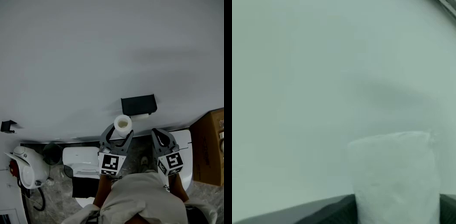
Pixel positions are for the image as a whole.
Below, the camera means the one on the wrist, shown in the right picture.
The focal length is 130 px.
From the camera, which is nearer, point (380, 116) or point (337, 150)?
point (337, 150)

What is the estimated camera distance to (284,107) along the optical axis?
0.794 ft

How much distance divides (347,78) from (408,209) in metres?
0.279

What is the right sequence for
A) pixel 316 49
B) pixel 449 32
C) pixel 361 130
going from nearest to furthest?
pixel 361 130, pixel 316 49, pixel 449 32

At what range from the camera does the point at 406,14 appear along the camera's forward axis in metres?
0.530

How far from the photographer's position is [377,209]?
61 millimetres

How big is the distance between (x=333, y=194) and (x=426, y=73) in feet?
1.594

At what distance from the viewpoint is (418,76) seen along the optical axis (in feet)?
1.282

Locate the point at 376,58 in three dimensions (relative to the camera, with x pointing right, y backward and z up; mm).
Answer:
(83, -350, 151)

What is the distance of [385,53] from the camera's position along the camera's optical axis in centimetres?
37.0

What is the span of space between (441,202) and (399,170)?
37mm

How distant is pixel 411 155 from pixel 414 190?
21 mm

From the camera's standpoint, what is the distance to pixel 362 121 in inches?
10.77

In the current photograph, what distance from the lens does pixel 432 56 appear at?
484 millimetres

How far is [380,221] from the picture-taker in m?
0.058

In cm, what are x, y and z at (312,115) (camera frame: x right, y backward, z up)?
(-5.7, -25.1, -0.5)

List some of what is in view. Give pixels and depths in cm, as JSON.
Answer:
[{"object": "white roll", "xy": [394, 190], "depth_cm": 6.0}]

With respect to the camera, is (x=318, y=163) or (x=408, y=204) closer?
(x=408, y=204)
